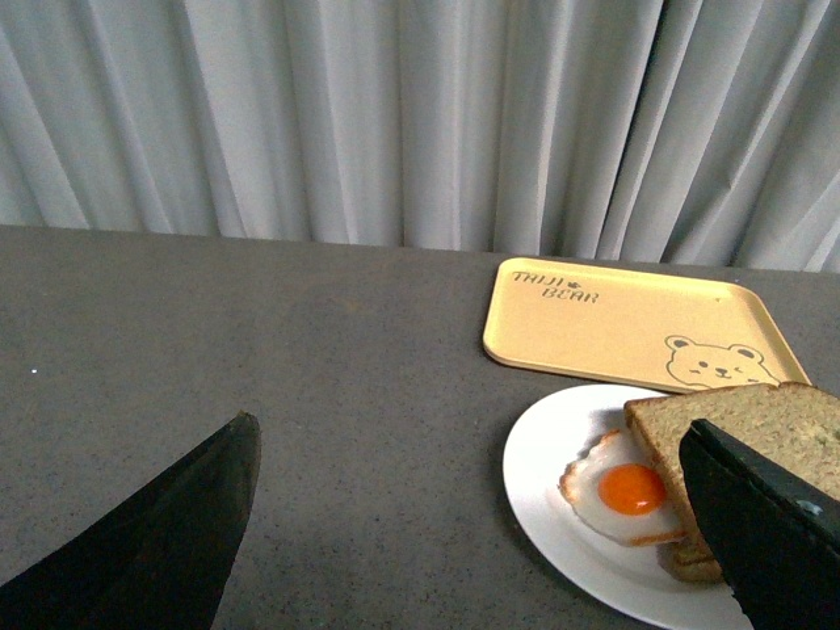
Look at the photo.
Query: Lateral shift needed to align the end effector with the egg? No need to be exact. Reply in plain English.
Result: Around 126 mm right.
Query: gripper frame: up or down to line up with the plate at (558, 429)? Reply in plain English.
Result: The gripper should go down.
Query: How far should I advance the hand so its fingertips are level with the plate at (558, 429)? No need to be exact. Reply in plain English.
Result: The plate at (558, 429) is 241 mm ahead.
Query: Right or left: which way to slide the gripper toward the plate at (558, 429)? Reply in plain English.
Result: I'm going with right.
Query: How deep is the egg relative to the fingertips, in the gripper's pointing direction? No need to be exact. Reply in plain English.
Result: Around 182 mm to go.
